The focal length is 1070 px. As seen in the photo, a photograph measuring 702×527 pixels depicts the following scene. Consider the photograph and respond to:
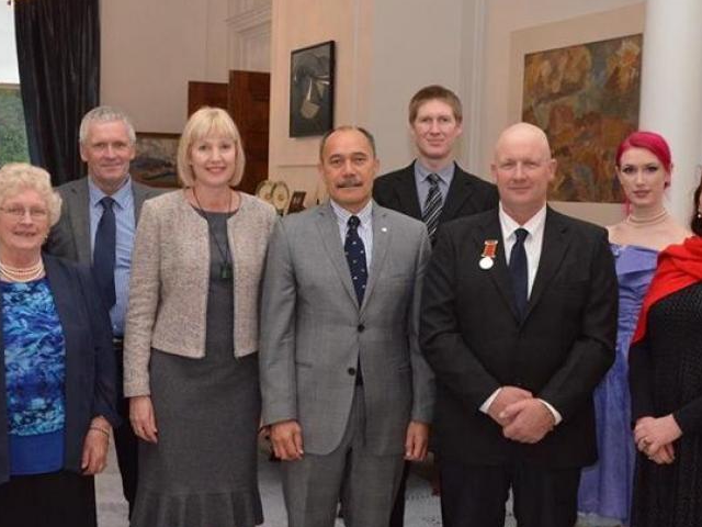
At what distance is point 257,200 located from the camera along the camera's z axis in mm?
3095

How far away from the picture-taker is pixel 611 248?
313 cm

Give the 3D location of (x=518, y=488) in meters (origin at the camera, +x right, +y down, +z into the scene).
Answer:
(0.45, 0.61, 2.90)

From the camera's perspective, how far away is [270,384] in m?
2.92

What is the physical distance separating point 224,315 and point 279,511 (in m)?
2.28

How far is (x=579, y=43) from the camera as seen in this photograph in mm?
5682

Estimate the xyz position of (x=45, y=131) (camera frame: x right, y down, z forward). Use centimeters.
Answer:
(-298, -129, 1032)

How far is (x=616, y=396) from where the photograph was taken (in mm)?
3193

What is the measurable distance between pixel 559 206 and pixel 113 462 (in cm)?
285

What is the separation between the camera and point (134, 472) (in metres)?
3.31

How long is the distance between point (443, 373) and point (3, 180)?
4.13 feet

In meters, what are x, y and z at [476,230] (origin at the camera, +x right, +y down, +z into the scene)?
(0.35, -0.09, 2.95)

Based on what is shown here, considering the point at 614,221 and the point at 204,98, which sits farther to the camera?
the point at 204,98

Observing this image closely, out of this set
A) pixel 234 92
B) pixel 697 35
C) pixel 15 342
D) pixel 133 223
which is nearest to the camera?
pixel 15 342

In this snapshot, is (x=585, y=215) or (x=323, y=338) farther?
(x=585, y=215)

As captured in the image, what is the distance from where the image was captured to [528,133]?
2.86 m

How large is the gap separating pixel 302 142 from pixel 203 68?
389 cm

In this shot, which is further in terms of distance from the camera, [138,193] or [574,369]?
[138,193]

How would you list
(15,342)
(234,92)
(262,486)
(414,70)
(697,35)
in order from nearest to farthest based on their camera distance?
(15,342) → (697,35) → (262,486) → (414,70) → (234,92)

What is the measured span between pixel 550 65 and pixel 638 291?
304cm

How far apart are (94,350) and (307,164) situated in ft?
15.1

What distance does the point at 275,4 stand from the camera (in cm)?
776

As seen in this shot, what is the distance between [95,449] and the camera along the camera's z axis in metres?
2.78
